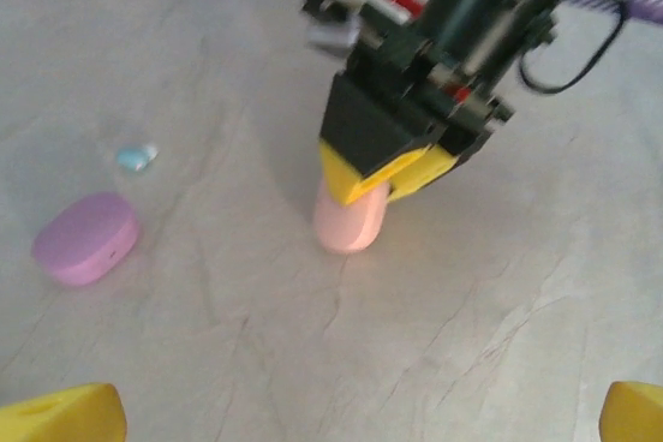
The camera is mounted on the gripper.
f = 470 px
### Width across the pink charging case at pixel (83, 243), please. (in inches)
2.2 inches

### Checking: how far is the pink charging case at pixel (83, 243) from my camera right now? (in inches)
10.5 inches

